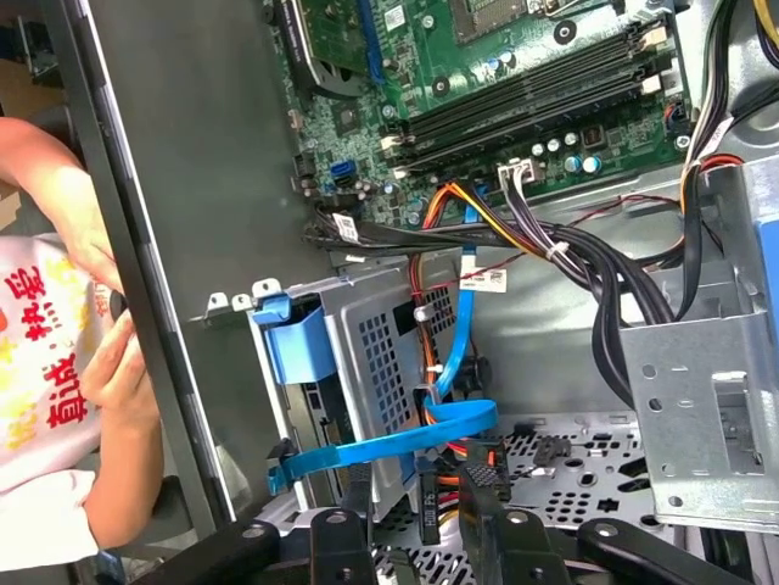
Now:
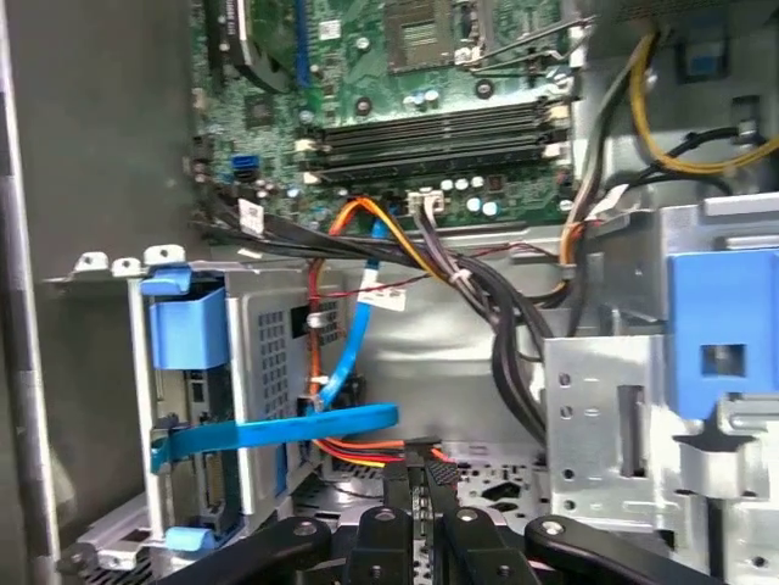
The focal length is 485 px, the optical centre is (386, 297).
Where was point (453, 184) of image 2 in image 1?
[544, 147]
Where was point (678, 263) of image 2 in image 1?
[762, 232]
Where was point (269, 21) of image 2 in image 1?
[331, 34]
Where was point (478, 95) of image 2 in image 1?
[559, 41]
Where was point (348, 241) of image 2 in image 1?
[438, 233]
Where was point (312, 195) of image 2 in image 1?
[407, 187]
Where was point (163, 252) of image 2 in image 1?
[265, 286]
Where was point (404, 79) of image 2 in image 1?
[476, 47]
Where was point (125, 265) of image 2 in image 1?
[240, 300]
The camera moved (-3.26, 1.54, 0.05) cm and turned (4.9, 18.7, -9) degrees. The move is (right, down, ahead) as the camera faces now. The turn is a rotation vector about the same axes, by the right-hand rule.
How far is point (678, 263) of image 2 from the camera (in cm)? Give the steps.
In image 1: (762, 232)
Lens distortion: small
Corrected for the turn = (762, 232) rotated by (-4.9, -18.7, 9) degrees = (555, 320)
Disparity in x = 555 − 678 = -123 px
Pixels from centre = 555 − 386 = 169 px
Depth = (focal length × move right − pixels from centre × move ahead) / disparity = (485 × (-3.26) − 169 × 0.05) / (-123) = (-1581.1 − 8.45) / (-123) = -1589.55 / (-123) = 12.9 cm
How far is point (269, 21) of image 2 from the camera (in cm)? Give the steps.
In image 1: (331, 34)
Lens distortion: small
Corrected for the turn = (331, 34) rotated by (-4.9, -18.7, 9) degrees = (208, 49)
Disparity in x = 208 − 269 = -61 px
Pixels from centre = 208 − 386 = -178 px
Depth = (focal length × move right − pixels from centre × move ahead) / disparity = (485 × (-3.26) − (-178) × 0.05) / (-61) = (-1581.1 − (-8.9)) / (-61) = -1572.2 / (-61) = 25.8 cm
